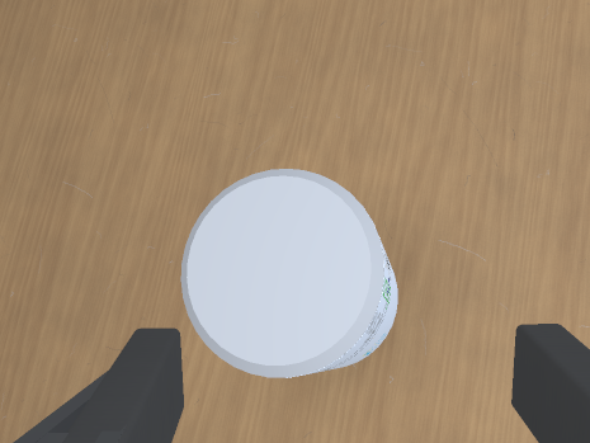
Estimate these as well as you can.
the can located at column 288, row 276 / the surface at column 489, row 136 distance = 16.3cm
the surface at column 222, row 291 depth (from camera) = 19.8cm
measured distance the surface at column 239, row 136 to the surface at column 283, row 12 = 8.4cm
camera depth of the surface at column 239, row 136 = 33.2cm
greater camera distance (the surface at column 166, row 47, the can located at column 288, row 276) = The surface at column 166, row 47
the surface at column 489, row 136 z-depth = 30.0cm
